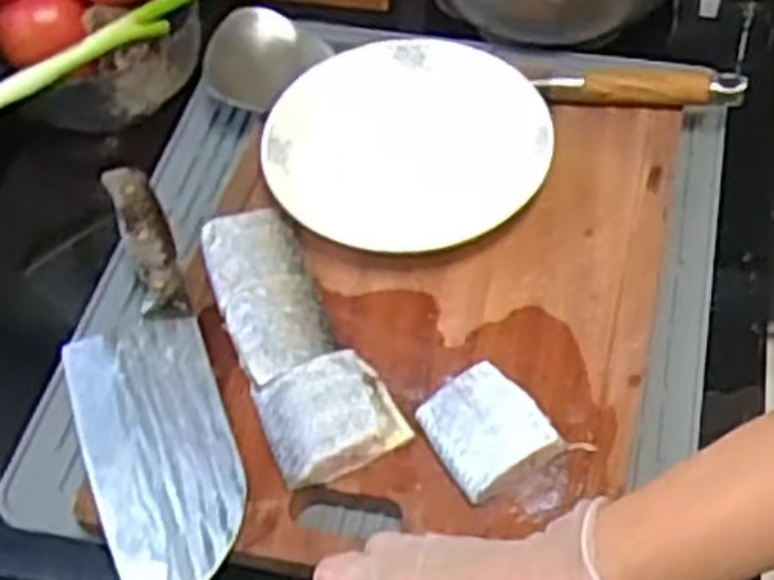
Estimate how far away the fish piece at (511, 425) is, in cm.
57.5
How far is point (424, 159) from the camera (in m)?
0.655
